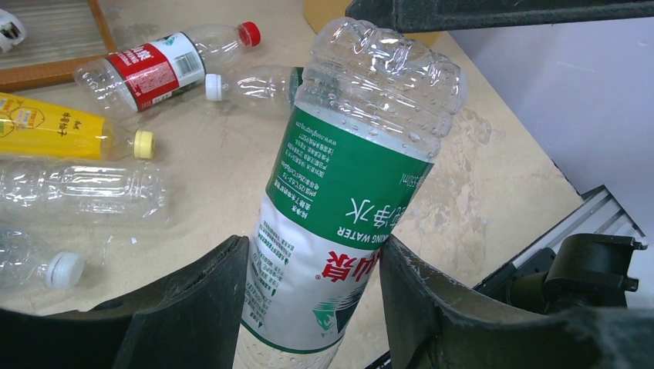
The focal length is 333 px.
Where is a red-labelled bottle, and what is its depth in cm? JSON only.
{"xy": [150, 65], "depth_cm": 36.5}
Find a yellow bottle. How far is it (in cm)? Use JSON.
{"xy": [54, 127], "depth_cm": 31.5}
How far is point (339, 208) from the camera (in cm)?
11.2
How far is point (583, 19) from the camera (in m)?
0.098
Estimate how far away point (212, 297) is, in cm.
9.2
